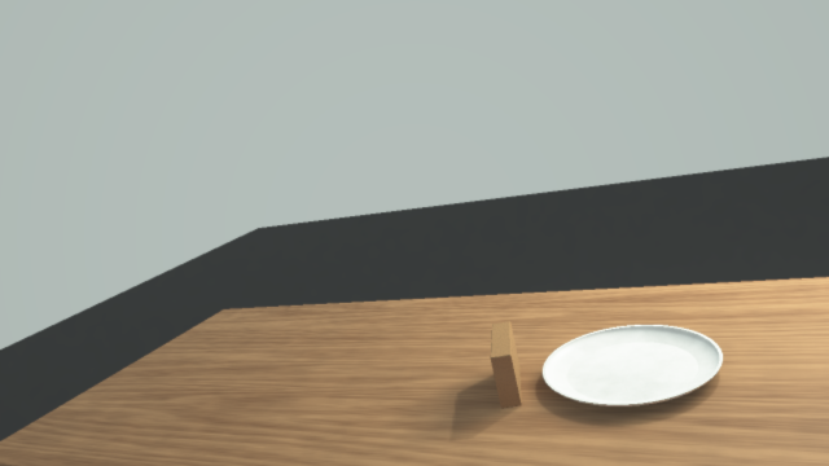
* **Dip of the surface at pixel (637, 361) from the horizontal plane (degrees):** 0
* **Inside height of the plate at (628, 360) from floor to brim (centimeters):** 1.2
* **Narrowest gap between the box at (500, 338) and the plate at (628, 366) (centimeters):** 2.8
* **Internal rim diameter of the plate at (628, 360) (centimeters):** 18.8
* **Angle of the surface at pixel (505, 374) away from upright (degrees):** 0
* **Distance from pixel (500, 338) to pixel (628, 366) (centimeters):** 14.8
